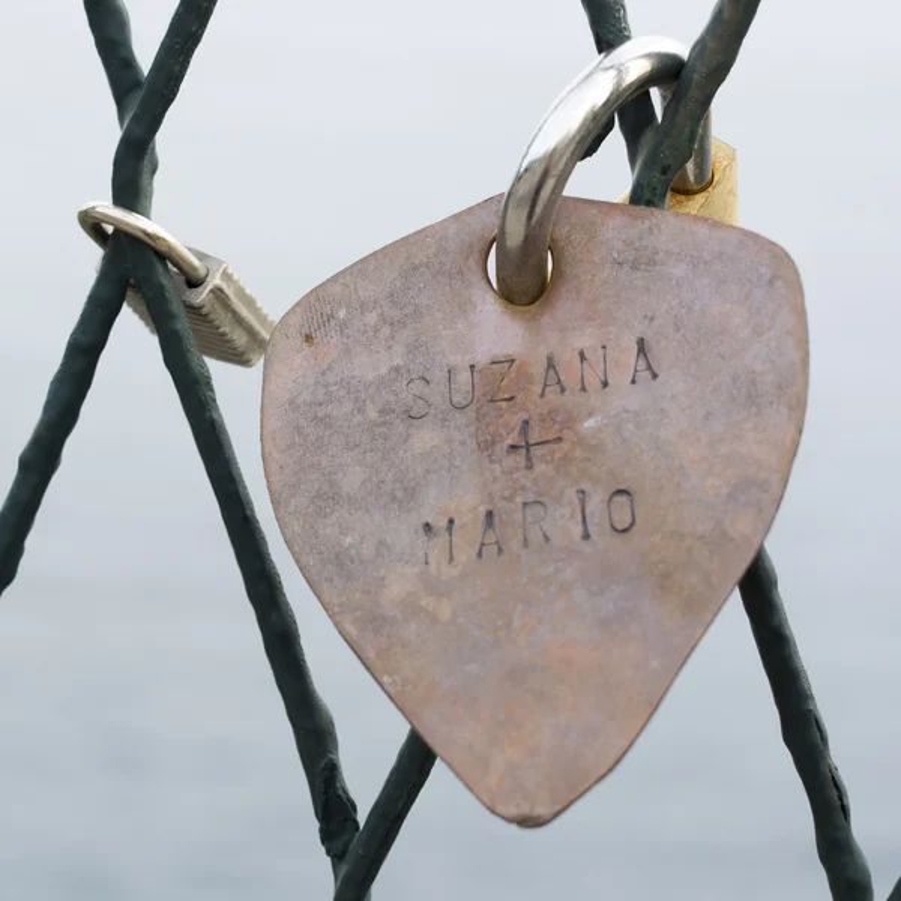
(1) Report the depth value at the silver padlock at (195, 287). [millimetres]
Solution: approximately 282 millimeters
